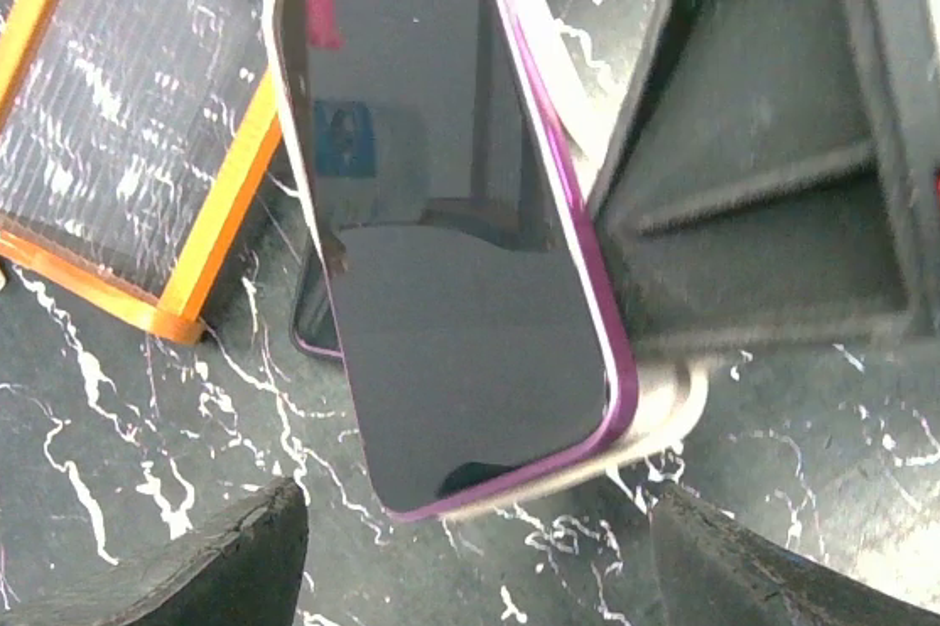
Input: Distance from the jaw tips to the phone seen at <493, 375> along the approach axis?
Output: 0.014 meters
Input: Sideways distance, fingertips to the phone seen at <493, 375>?
Output: 0.003 meters to the right
